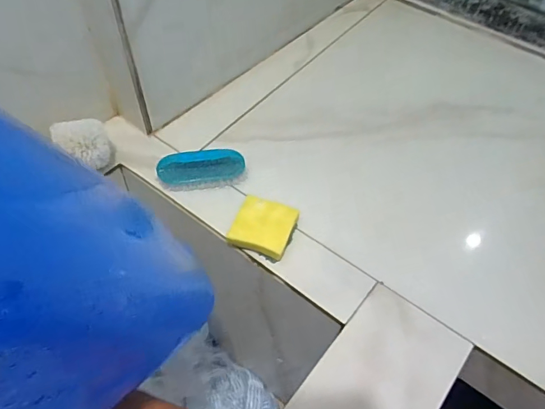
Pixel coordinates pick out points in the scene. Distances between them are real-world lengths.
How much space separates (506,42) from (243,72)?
1.611ft

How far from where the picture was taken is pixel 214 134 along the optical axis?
696 millimetres

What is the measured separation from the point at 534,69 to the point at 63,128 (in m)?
0.783

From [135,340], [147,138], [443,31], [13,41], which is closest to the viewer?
[135,340]

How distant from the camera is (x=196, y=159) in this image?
2.077 ft

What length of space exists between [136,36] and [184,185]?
0.203 metres

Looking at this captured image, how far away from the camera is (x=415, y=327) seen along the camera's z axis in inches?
20.63

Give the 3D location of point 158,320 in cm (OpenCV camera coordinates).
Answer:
(-10.0, 10.2, 38.0)

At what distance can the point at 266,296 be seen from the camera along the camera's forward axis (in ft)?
2.014

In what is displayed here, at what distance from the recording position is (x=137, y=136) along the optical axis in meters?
0.687

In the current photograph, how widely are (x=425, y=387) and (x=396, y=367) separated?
0.116 feet

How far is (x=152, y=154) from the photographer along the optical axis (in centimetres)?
68.0

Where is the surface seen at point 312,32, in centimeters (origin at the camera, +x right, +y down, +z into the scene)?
(7.6, -33.2, 88.3)

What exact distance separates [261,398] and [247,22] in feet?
2.177

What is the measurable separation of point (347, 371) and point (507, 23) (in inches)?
29.18

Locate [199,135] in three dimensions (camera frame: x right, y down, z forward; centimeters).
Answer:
(-11.4, -10.6, 69.4)

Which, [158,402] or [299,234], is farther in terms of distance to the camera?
[299,234]

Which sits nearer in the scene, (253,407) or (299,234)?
(299,234)

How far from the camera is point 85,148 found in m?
0.600

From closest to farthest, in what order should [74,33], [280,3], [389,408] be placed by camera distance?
1. [389,408]
2. [74,33]
3. [280,3]

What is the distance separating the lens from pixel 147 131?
69.2 centimetres

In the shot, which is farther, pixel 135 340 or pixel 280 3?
pixel 280 3

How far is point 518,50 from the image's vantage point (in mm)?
839
